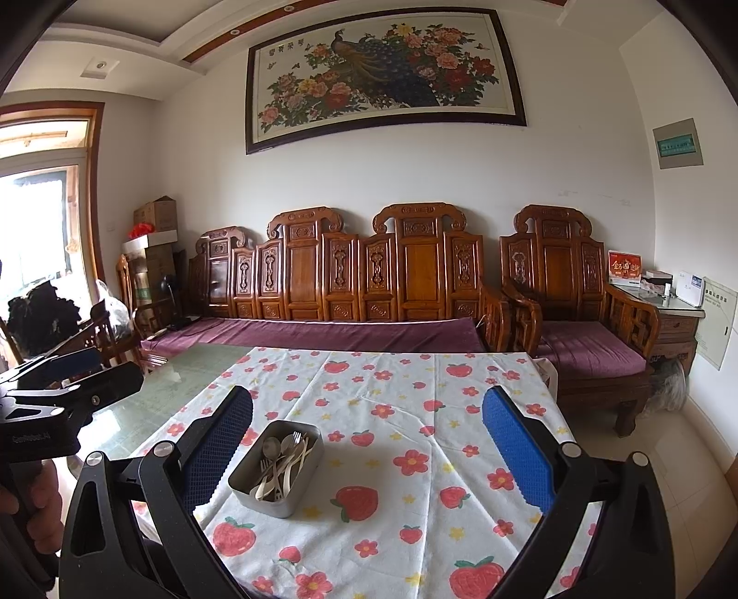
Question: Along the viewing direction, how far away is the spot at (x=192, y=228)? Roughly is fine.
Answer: 192 centimetres

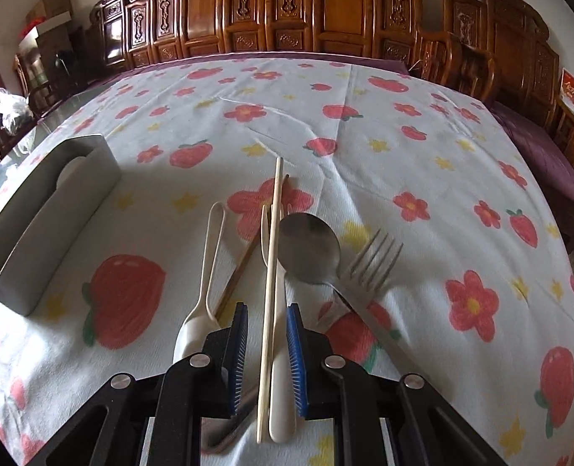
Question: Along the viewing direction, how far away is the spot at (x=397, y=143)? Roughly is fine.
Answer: 27 centimetres

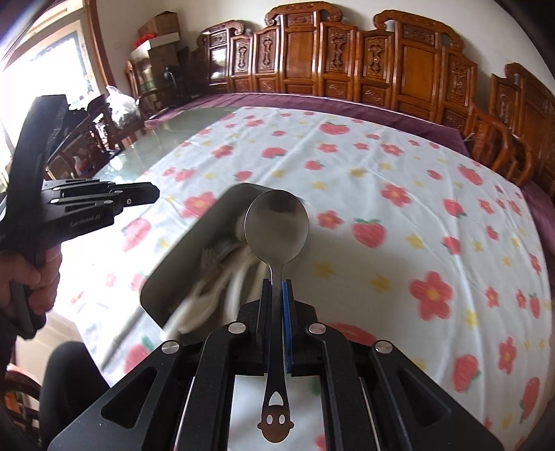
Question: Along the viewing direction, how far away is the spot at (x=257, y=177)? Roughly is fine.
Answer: 39 centimetres

